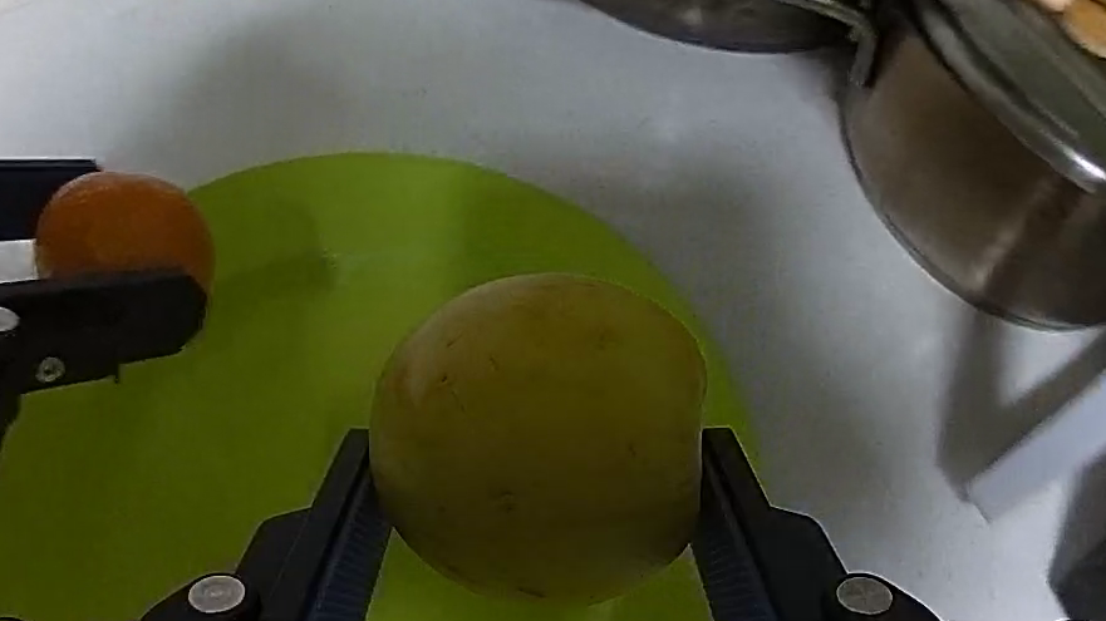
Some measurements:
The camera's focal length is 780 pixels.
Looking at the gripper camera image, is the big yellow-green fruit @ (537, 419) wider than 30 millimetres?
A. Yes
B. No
A.
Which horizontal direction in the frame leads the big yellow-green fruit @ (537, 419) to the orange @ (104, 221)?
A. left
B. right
A.
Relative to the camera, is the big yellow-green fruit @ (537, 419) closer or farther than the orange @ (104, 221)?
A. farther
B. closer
B.
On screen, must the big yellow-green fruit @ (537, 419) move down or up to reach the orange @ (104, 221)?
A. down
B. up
B.
